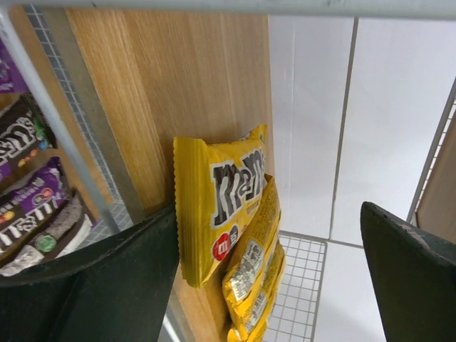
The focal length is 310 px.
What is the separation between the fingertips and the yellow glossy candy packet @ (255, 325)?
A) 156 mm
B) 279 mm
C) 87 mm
A
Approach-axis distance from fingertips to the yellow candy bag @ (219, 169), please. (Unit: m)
0.010 m
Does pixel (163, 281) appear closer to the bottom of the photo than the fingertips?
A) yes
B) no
A
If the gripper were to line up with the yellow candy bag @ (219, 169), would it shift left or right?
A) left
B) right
A
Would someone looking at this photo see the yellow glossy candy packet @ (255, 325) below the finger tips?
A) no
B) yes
B
